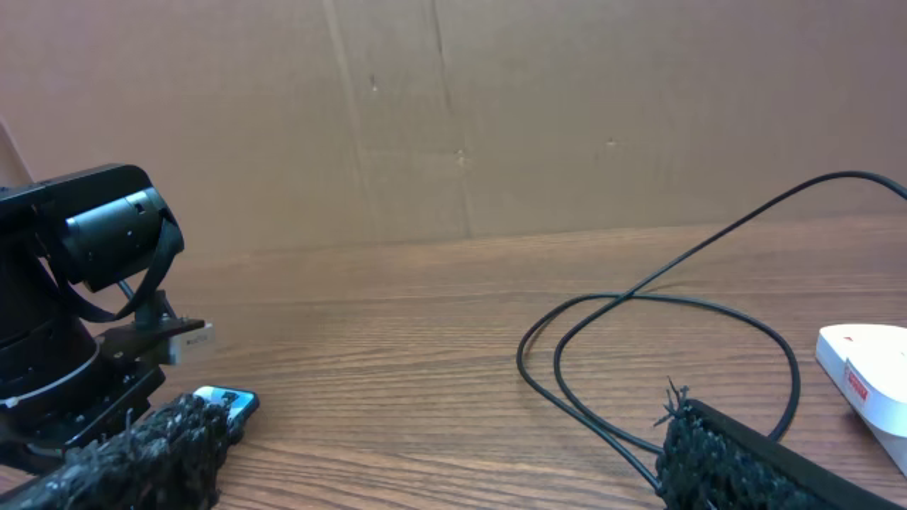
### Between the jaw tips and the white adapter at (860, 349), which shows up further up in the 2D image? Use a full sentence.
In the 2D image, the white adapter at (860, 349) appears further up.

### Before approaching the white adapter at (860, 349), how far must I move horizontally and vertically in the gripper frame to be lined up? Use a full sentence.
To line the gripper up with the white adapter at (860, 349) in its own frame, it should move 26.4 centimetres right and 10.7 centimetres down.

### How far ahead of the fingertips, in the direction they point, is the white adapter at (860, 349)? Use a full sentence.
In the pointing direction, the distance still to close between the jaws and the white adapter at (860, 349) is 17.1 centimetres.

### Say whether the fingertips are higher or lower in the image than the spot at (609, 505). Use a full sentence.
In the image, the fingertips appear higher than the spot at (609, 505).

